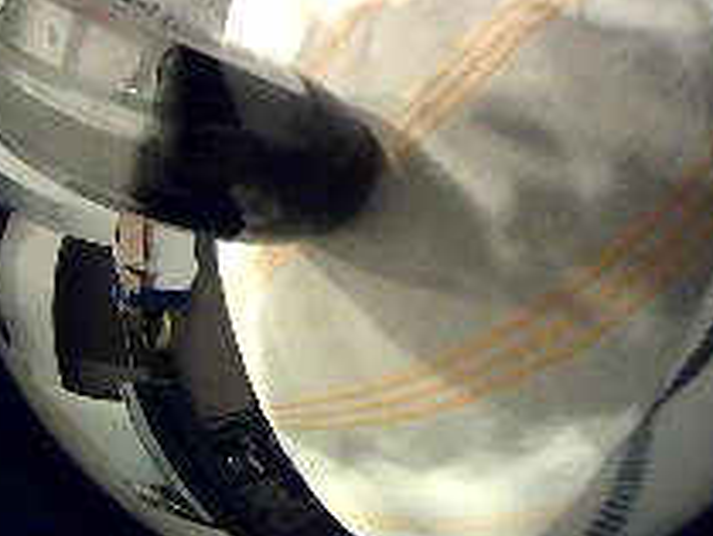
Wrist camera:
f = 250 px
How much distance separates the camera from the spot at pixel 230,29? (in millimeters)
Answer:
I'd say 212 mm.
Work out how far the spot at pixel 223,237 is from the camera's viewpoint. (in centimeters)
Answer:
About 6 cm from the camera.
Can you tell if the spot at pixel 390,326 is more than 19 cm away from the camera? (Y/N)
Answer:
N.
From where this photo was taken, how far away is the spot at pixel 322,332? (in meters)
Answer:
Roughly 0.10 m from the viewpoint.
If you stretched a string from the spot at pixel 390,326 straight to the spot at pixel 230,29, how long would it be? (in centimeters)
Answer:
approx 36 cm
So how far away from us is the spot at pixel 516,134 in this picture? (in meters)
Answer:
About 0.05 m from the camera.
